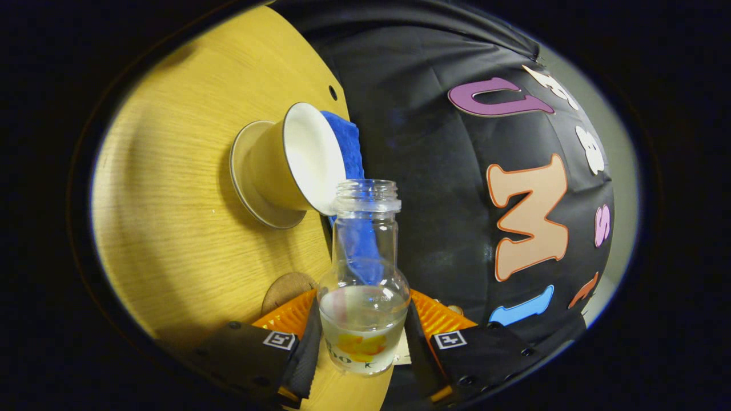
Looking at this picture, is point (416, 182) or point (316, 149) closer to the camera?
point (316, 149)

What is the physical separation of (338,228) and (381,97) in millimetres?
554

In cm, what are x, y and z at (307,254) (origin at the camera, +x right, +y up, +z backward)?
(-7.7, -6.5, -22.0)

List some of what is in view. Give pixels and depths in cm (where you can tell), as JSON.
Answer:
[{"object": "cork coaster", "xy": [287, 289], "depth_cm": 16.6}, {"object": "teacup", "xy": [305, 157]}, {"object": "clear water bottle", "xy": [365, 268]}, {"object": "towel", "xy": [344, 140]}]

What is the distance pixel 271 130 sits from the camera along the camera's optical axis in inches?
4.40

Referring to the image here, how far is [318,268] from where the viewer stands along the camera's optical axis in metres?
0.235

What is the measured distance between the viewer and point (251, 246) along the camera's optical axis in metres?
0.142

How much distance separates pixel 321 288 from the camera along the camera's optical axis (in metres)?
0.101

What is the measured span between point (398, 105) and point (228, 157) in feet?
1.679

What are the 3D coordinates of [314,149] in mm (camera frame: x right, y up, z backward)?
(-54, 69, -170)

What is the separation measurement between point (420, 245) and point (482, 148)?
355 mm

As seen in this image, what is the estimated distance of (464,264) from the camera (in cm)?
42.2

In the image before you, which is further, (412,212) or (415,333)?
(412,212)

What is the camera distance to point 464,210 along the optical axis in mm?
424

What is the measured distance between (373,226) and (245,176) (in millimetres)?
113

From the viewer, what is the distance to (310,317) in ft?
0.285

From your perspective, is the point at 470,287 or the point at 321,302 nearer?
the point at 321,302

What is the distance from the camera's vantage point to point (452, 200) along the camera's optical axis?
1.429 ft
